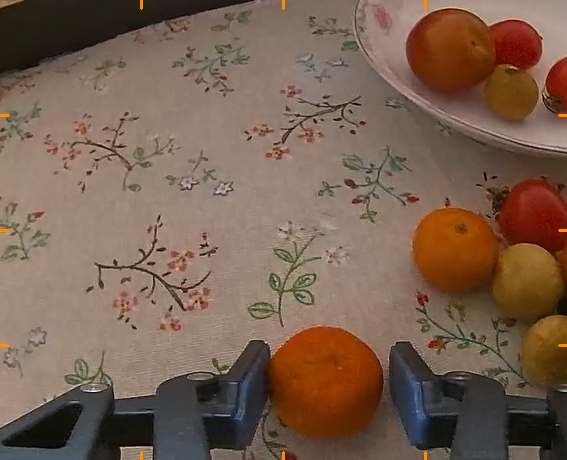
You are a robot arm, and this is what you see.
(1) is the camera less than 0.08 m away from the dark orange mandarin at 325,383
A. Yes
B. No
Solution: B
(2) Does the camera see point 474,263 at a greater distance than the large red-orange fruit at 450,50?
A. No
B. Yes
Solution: A
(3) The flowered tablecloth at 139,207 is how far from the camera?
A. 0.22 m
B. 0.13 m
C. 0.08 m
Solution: A
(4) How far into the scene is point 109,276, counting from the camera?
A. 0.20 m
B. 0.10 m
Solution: A
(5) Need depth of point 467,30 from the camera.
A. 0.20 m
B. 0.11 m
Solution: A
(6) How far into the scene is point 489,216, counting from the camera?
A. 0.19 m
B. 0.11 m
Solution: A
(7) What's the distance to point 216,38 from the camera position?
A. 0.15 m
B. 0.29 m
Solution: B
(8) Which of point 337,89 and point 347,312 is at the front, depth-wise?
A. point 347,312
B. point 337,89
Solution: A
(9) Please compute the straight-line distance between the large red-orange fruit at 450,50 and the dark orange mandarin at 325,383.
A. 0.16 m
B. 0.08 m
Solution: A
